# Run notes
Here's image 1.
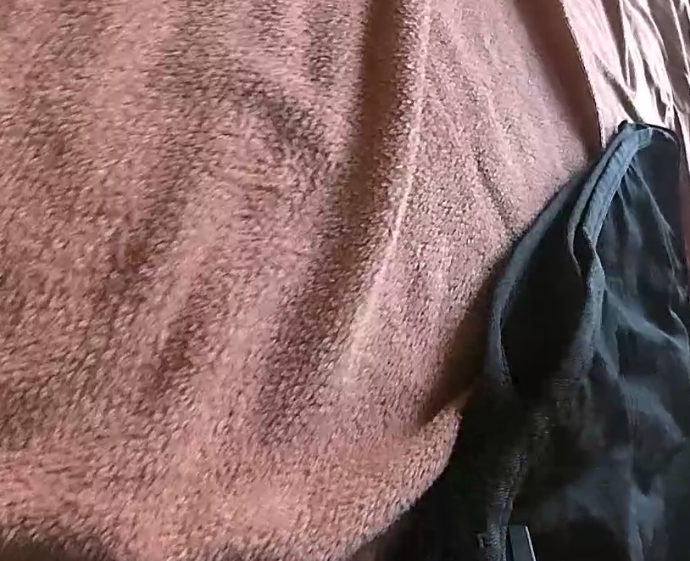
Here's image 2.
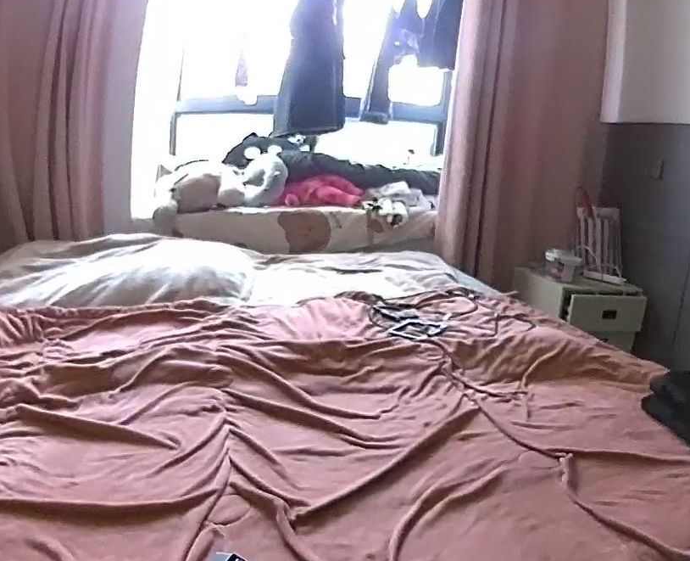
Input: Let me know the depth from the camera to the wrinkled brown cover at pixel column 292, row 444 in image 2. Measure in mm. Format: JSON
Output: {"estimate_mm": 644}
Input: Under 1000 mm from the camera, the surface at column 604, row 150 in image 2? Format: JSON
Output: {"estimate": false}
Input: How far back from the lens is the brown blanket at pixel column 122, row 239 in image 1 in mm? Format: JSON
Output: {"estimate_mm": 72}
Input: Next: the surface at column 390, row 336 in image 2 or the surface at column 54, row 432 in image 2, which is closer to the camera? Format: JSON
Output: {"estimate": "surface at column 54, row 432 in image 2"}
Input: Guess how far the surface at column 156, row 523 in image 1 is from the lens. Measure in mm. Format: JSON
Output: {"estimate_mm": 64}
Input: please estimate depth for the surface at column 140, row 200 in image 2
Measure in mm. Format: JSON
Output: {"estimate_mm": 1825}
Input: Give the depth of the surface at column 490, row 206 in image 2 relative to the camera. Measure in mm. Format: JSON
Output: {"estimate_mm": 1981}
